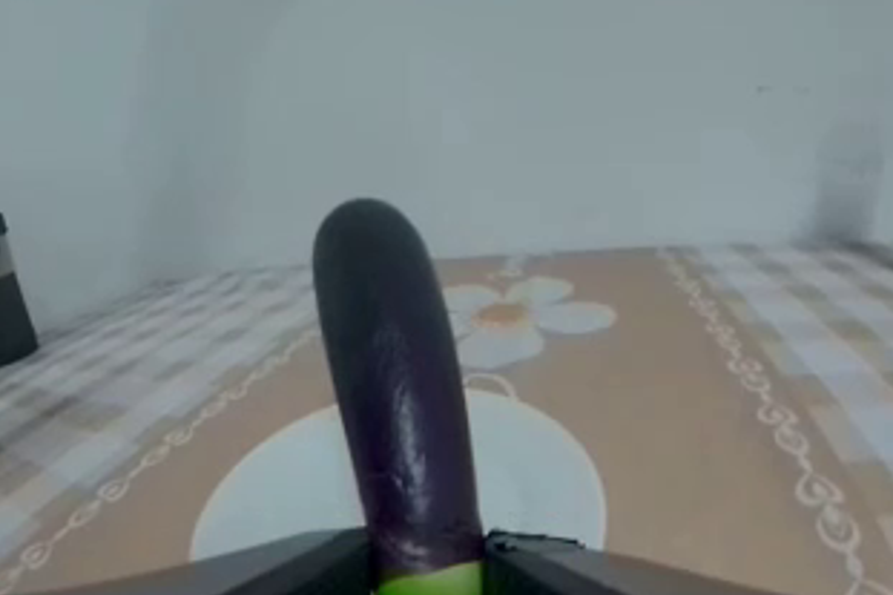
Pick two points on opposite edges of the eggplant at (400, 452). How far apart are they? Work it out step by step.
Actual span ≈ 3.0 cm
Edge pixels: (352, 462), (468, 439)
Span in pixels = sqrt((468 - 352)^2 + (462 - 439)^2) = 118 px
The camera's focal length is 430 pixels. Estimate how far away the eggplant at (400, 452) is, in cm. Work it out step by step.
Distance from the camera = focal length * actual span / span in pixels = 430 * 3.0 / 118 = 10.9 cm
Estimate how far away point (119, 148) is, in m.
0.679
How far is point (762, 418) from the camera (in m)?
0.182
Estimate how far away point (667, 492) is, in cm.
15.6
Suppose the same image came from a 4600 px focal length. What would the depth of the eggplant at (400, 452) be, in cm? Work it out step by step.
Distance from the camera = focal length * actual span / span in pixels = 4600 * 3.0 / 118 = 116.9 cm
